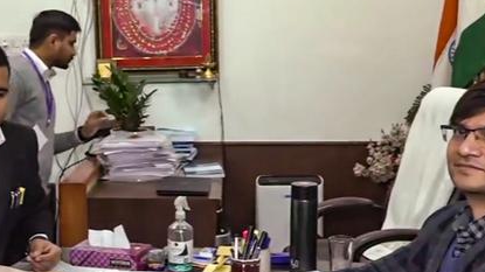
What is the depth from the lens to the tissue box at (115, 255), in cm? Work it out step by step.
Opposite edges: (67, 254), (146, 256)
True size across the line of sight ≈ 21.4 cm
Size in pixels = sqrt((146 - 67)^2 + (256 - 254)^2) = 79 px
Focal length ≈ 670 px
Depth = focal length * true size / size in pixels = 670 * 21.4 / 79 = 181.5 cm
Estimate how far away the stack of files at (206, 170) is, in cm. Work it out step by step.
Opposite edges: (182, 169), (224, 169)
True size across the line of sight ≈ 21.3 cm
Size in pixels = 224 - 182 = 42 px
Depth = focal length * true size / size in pixels = 670 * 21.3 / 42 = 339.8 cm
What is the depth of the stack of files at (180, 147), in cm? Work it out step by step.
Opposite edges: (165, 127), (190, 162)
True size across the line of sight ≈ 23.8 cm
Size in pixels = sqrt((190 - 165)^2 + (162 - 127)^2) = 43 px
Depth = focal length * true size / size in pixels = 670 * 23.8 / 43 = 370.8 cm
